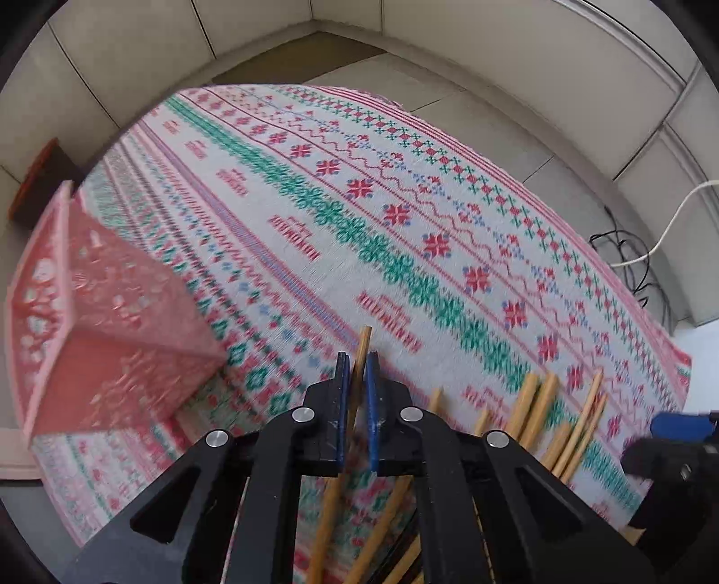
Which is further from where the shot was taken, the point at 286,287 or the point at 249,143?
the point at 249,143

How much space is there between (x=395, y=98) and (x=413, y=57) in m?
0.238

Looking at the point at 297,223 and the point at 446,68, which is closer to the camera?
the point at 297,223

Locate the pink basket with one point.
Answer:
(113, 324)

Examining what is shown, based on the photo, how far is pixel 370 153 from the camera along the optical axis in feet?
0.559

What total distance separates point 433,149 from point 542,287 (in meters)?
0.116

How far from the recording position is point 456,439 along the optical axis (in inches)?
2.65

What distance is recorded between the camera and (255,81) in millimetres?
633

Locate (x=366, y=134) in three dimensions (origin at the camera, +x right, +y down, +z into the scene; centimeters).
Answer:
(0.5, -11.5, 17.7)

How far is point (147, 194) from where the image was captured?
0.574ft

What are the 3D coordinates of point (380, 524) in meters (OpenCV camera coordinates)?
(0.010, 0.116, 0.104)

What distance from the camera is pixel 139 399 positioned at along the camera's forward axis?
0.086 metres

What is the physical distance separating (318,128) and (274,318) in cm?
14.5

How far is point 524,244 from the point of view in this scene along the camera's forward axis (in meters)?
0.145

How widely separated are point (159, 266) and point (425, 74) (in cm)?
83.3

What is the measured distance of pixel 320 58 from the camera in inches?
25.65

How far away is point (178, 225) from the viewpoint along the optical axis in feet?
0.536

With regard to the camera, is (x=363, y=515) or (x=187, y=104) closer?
(x=363, y=515)
